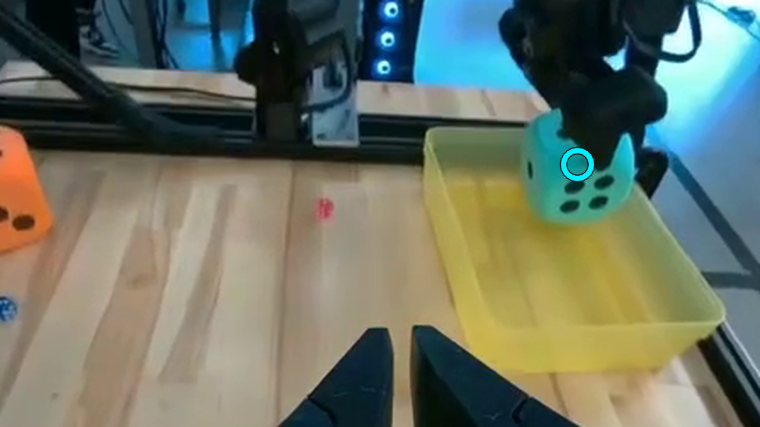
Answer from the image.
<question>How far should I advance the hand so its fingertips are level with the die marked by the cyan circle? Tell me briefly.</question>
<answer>Close to 36.8 cm.</answer>
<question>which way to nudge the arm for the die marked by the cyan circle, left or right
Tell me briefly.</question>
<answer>Going by the photo, right.</answer>
